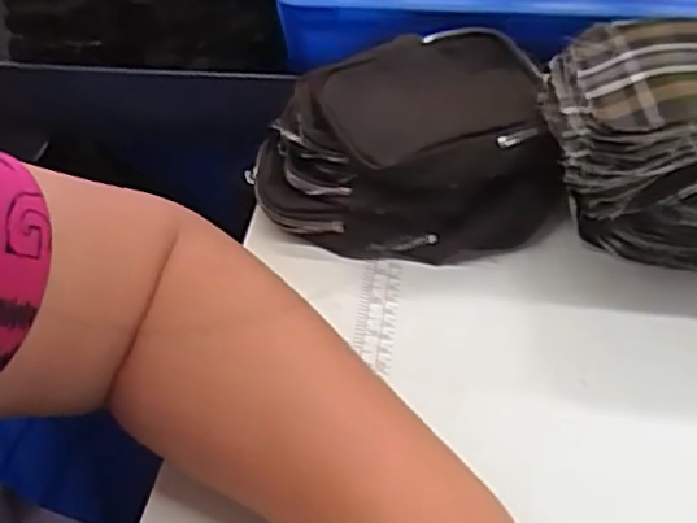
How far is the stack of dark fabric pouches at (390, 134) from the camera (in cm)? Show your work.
Endpoints: (251, 171), (561, 171)
Real span: about 20.1 cm
Apparent span = 561 - 251 = 310 px
Focal length: about 770 px
Depth = focal length * real span / apparent span = 770 * 20.1 / 310 = 49.9 cm
